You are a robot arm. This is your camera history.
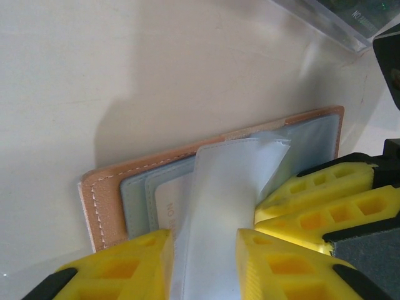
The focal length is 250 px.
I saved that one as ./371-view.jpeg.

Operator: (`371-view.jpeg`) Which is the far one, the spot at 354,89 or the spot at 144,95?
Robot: The spot at 354,89.
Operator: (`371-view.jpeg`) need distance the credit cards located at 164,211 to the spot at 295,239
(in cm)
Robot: 5.4 cm.
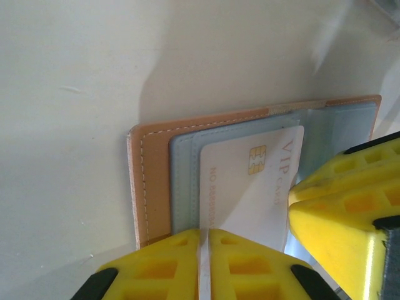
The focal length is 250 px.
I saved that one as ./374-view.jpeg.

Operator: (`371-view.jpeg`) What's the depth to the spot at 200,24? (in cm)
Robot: 8.9 cm.
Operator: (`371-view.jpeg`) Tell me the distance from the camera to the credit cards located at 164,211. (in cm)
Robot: 9.8 cm.
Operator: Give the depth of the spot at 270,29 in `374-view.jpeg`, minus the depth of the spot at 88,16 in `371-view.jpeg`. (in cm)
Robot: 2.5 cm.
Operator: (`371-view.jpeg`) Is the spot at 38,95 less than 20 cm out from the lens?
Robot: Yes.
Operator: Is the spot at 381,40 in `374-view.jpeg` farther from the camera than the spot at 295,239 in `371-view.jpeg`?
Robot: Yes.
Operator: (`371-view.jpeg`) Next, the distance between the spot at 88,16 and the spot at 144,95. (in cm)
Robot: 2.8 cm.
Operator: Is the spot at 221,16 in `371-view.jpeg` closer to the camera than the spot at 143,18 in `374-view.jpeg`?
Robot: No.
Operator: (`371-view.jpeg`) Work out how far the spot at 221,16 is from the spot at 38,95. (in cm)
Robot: 6.9 cm.
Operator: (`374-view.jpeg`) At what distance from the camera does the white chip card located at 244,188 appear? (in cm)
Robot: 10.0 cm.
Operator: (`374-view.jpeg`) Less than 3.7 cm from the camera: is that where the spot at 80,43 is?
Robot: No.
